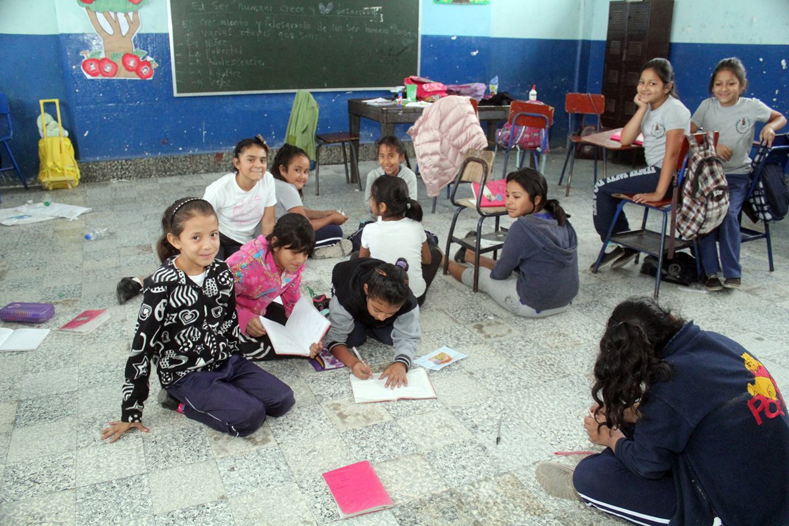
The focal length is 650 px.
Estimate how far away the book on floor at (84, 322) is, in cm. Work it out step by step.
Edge pixels: (68, 332), (106, 309)
Physical size ~ 22.2 cm
Size in pixels = sqrt((106 - 68)**2 + (332 - 309)**2) = 44 px
Depth = focal length * physical size / size in pixels = 650 * 22.2 / 44 = 328.0 cm
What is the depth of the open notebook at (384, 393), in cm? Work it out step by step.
Edge pixels: (351, 390), (430, 383)
Physical size ~ 31.9 cm
Size in pixels = sqrt((430 - 351)**2 + (390 - 383)**2) = 79 px
Depth = focal length * physical size / size in pixels = 650 * 31.9 / 79 = 262.5 cm
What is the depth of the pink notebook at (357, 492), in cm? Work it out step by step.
Edge pixels: (333, 497), (381, 481)
Physical size ~ 16.0 cm
Size in pixels = sqrt((381 - 333)**2 + (497 - 481)**2) = 51 px
Depth = focal length * physical size / size in pixels = 650 * 16.0 / 51 = 203.9 cm
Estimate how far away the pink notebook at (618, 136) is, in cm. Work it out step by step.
Edge pixels: (610, 135), (643, 143)
Physical size ~ 27.2 cm
Size in pixels = sqrt((643 - 610)**2 + (143 - 135)**2) = 34 px
Depth = focal length * physical size / size in pixels = 650 * 27.2 / 34 = 520.0 cm
